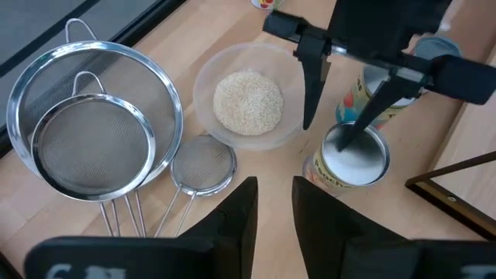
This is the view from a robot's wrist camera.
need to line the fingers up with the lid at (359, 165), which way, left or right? Right
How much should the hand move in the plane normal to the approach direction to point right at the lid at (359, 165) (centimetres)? Right: 9.3 cm and down: 4.7 cm
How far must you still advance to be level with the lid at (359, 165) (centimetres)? 12.0 cm
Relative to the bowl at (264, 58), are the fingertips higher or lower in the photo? Lower
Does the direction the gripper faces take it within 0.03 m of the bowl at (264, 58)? No
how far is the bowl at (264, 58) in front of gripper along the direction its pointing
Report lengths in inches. 11.2 in
